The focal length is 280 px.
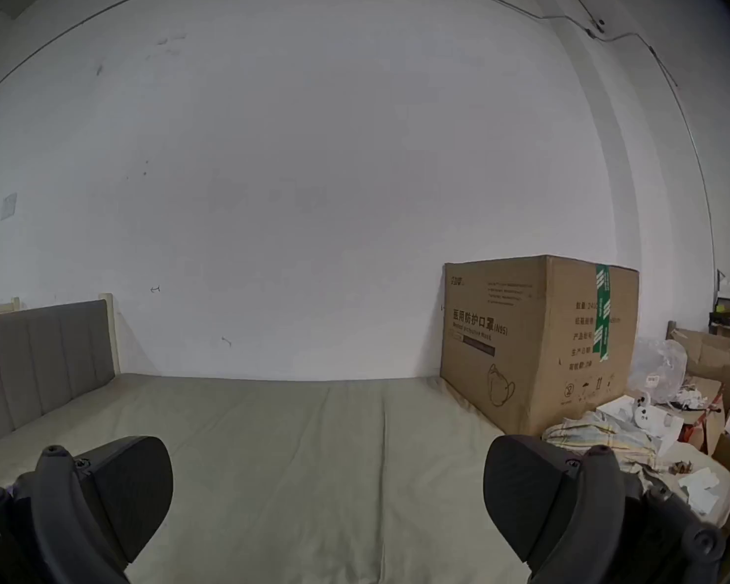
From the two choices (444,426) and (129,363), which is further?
(129,363)

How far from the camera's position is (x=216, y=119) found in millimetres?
983

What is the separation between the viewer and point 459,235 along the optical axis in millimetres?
1200

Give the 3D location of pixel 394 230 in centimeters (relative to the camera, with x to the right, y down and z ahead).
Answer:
(12.4, -25.3, 114.9)

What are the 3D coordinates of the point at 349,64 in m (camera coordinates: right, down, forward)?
(-0.032, -1.107, 1.080)

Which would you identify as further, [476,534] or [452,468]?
[452,468]

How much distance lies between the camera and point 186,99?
3.090 feet

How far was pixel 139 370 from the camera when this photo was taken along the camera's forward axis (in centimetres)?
95.4

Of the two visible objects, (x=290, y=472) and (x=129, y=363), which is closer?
(x=290, y=472)

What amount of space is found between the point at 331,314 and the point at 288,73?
1.148 meters

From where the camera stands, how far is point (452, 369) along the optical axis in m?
1.087

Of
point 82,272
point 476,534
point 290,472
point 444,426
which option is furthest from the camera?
point 82,272

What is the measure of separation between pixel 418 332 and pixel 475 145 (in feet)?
3.064

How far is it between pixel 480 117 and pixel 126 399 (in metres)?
1.983

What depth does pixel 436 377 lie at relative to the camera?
116.4cm

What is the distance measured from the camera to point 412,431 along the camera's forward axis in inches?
28.08

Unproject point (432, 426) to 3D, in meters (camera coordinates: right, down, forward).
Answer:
(0.205, 0.382, 0.739)

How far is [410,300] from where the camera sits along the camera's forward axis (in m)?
1.177

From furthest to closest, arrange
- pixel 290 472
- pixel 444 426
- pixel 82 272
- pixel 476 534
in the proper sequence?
pixel 82 272, pixel 444 426, pixel 290 472, pixel 476 534

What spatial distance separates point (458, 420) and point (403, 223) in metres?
0.780

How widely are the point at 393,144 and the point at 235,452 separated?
1259 mm

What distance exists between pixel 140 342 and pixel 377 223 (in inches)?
45.91

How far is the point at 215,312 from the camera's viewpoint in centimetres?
102.7
